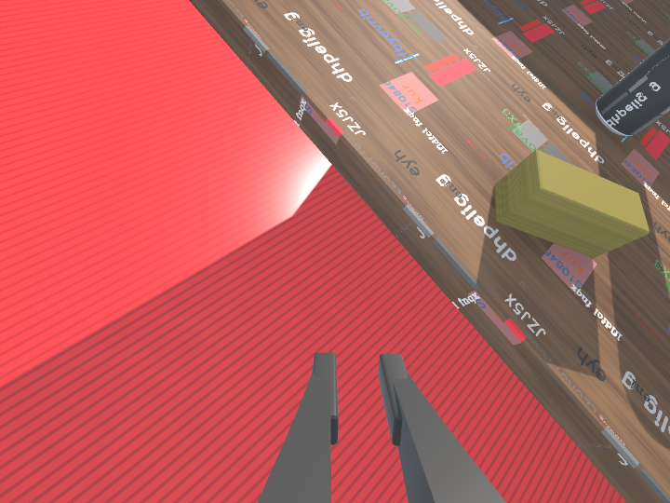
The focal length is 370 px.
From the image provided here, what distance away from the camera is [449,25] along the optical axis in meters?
0.37

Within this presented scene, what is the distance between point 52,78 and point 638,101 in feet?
4.33

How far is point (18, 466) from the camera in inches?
26.34

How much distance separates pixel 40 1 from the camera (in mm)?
1124

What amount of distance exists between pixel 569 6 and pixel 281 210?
0.78 metres

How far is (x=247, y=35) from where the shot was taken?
0.28 meters

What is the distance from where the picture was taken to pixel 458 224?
25.6cm

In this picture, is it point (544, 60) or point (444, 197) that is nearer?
point (444, 197)

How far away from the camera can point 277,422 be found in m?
0.83

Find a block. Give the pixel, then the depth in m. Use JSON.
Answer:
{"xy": [569, 206], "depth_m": 0.241}

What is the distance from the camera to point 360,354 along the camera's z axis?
96.1 cm

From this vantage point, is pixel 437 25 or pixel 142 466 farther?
pixel 142 466

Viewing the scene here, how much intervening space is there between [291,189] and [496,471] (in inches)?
37.38

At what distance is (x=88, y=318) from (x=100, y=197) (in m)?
0.31

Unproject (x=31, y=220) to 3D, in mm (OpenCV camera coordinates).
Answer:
(-709, -73, 852)

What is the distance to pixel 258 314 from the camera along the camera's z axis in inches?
36.33

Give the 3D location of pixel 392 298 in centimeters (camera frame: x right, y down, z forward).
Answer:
(16.6, 13.7, 106.3)

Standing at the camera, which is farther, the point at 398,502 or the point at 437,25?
the point at 398,502
